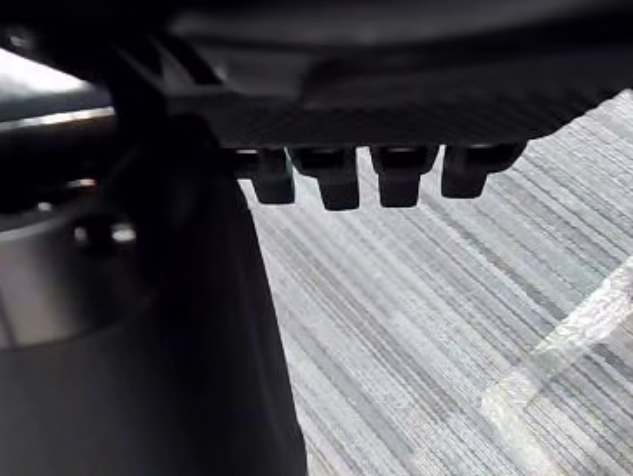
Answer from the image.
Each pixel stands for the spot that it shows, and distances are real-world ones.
distance from the point at (372,231) to the point at (255,176) is roughly 0.58m
With the point at (496,196) set to zero depth, the point at (299,229) sits at 0.12m.
The point at (630,330) lies at roughly 0.51m from the camera.
From where the picture was taken, the point at (255,176) is about 0.10m away.
The distance between the lens and the point at (372,231) is 0.67m.
